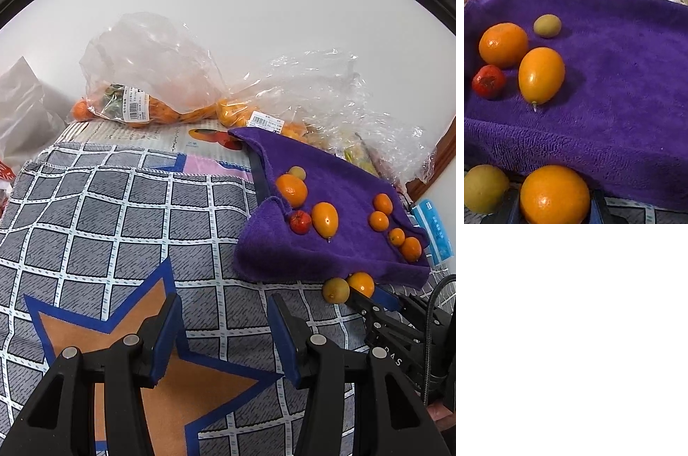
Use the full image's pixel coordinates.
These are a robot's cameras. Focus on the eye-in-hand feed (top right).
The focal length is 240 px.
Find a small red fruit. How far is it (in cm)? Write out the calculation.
Location: (489, 81)
Edges: (477, 94), (501, 69)
Span in pixels = sqrt((501 - 477)**2 + (94 - 69)**2) = 35 px
Physical span ~ 2.4 cm
Distance from the camera = focal length * physical span / span in pixels = 240 * 2.4 / 35 = 16.5 cm
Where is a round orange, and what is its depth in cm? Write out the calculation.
Location: (555, 199)
Edges: (520, 200), (590, 200)
Span in pixels = 590 - 520 = 70 px
Physical span ~ 3.2 cm
Distance from the camera = focal length * physical span / span in pixels = 240 * 3.2 / 70 = 11.0 cm
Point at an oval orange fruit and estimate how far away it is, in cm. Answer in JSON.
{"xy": [541, 75], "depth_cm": 14.9}
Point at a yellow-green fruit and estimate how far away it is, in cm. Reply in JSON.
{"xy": [484, 189], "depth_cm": 11.2}
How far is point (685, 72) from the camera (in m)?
0.184
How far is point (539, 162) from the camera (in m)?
0.116
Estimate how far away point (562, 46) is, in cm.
20.6
